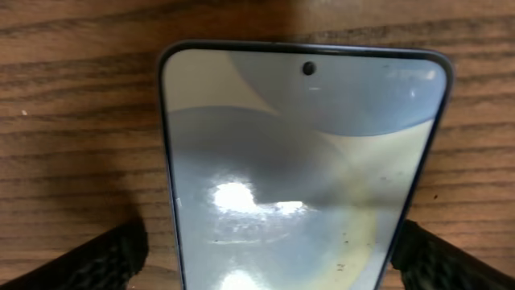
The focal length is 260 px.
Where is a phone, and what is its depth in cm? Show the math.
Pixel: (301, 121)
Endpoints: (167, 165), (422, 165)
Span in pixels = 422 - 167 = 255 px
Real span ≈ 7.6 cm
Depth = focal length · real span / span in pixels = 260 · 7.6 / 255 = 7.7 cm
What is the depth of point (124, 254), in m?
0.082
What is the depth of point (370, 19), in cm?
6.7
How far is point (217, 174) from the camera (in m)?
0.079
